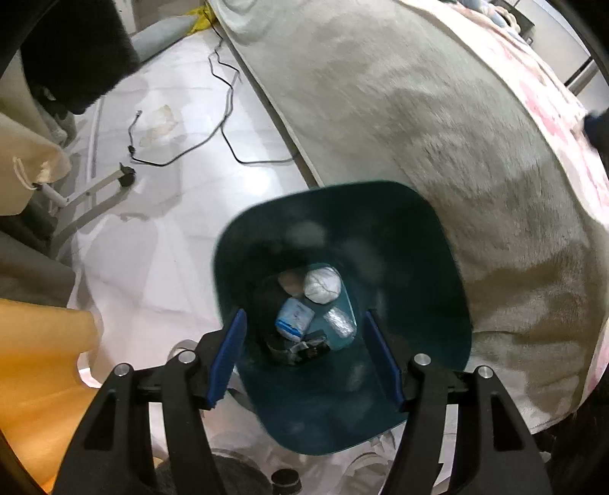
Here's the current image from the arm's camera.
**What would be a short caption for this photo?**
Gripper above a teal bin

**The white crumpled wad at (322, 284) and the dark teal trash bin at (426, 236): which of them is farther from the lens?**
white crumpled wad

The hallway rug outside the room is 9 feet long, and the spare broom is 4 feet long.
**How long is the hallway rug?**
The hallway rug is 9 feet long.

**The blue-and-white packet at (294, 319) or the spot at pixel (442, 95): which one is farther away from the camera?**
blue-and-white packet at (294, 319)

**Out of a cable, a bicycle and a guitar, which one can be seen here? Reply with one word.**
Cable

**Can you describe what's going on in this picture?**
A black gripper with blue pads reaches toward a dark teal bin holding a few bits of rubbish. The bin stands on a shiny white floor beside a large surface draped in grey fabric. A black cable lies on the floor, and some yellow-orange material shows at the left.

